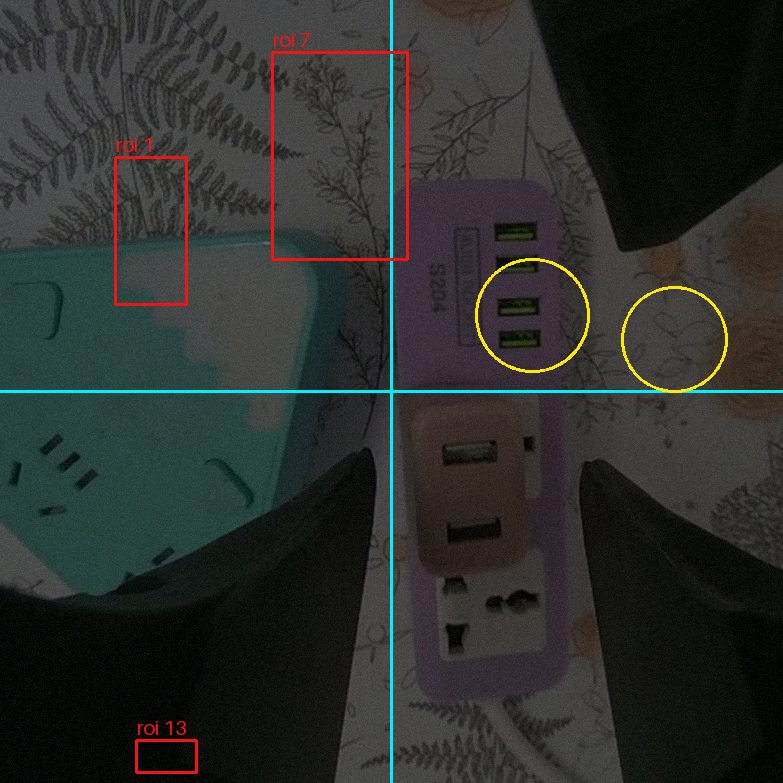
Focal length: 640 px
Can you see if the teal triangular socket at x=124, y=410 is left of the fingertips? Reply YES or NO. YES
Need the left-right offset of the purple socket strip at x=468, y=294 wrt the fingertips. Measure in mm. left by 3
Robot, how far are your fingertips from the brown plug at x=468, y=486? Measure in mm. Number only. 6
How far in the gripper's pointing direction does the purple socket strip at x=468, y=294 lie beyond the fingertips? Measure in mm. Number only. 59
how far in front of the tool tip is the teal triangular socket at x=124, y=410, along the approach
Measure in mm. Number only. 22
